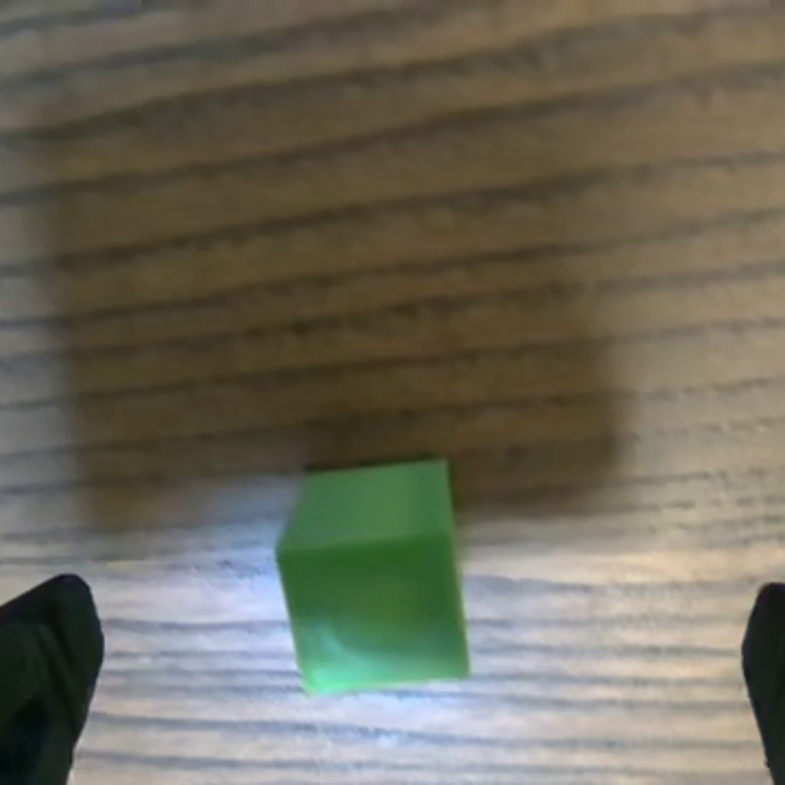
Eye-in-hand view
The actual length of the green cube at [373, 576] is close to 1.4 in.
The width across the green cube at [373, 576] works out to 1.0 in.
